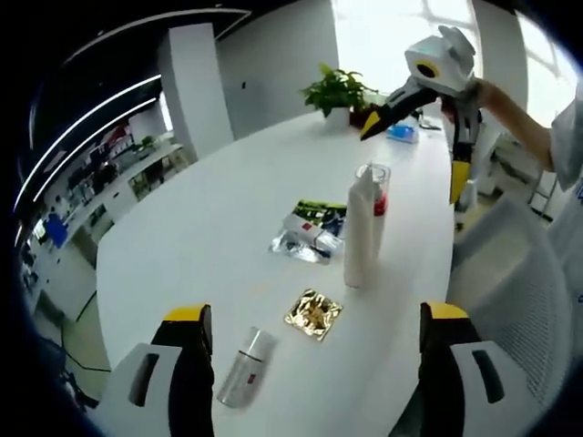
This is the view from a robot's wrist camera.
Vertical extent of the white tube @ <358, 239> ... 17.9 cm
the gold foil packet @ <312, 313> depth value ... 25.3 cm
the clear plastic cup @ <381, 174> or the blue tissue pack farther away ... the blue tissue pack
